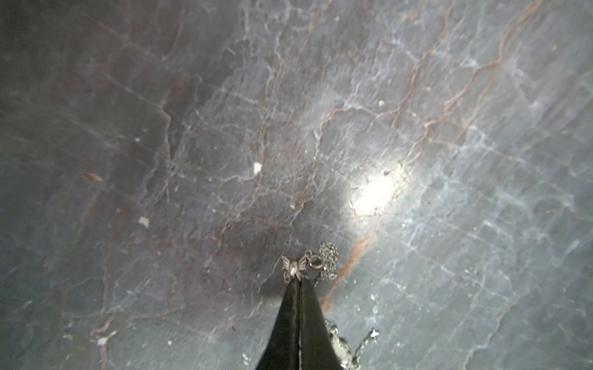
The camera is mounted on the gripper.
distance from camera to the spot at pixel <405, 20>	7.5 cm
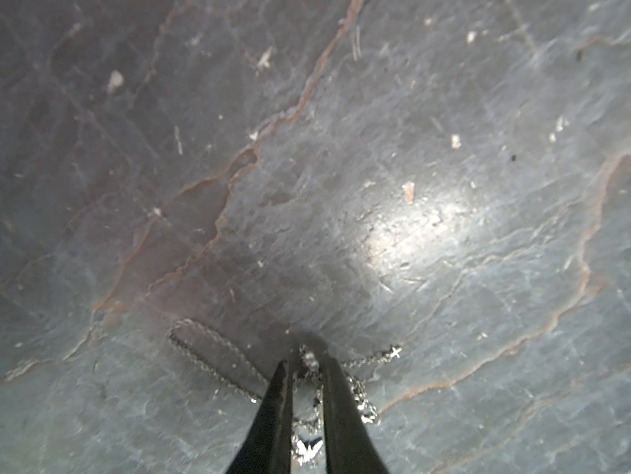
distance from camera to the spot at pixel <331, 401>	7.6 cm
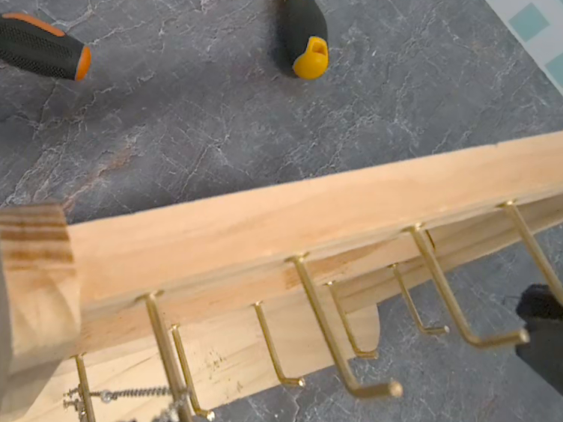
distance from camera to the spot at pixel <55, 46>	27.6 cm
